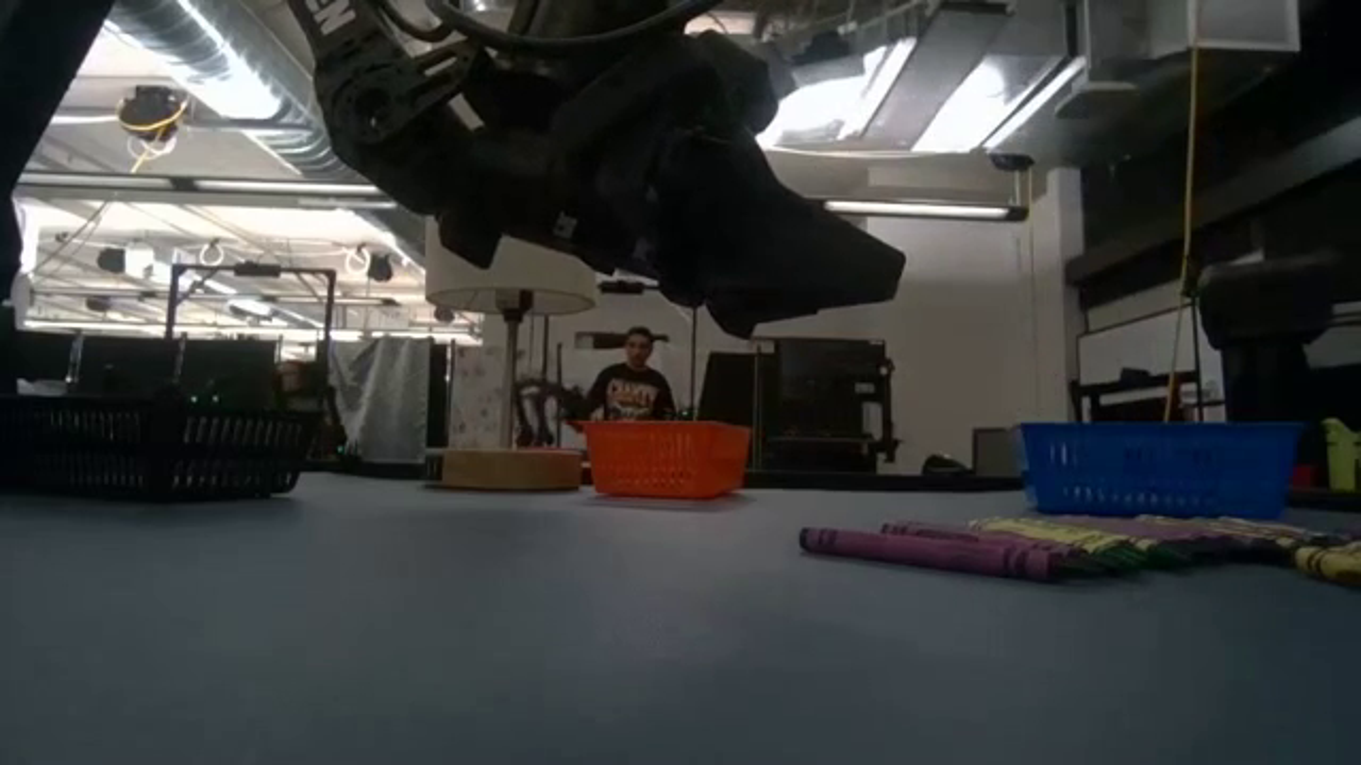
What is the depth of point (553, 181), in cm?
30.9
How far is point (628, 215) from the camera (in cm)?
22.5
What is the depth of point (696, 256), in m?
0.260
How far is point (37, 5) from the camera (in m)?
0.369
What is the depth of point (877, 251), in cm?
26.9
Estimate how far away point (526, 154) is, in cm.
31.7
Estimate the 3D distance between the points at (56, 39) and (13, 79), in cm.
3.2
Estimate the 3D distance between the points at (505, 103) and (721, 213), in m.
0.149
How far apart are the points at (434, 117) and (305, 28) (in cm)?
9.3
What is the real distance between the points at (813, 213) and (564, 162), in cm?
11.5
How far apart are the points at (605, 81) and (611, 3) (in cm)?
3.6
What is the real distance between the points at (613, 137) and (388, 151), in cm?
15.5
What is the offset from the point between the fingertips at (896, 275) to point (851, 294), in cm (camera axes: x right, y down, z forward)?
-1.4, 0.6, 1.7
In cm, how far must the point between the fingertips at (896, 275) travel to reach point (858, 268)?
2.4
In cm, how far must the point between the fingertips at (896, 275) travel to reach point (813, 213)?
4.4
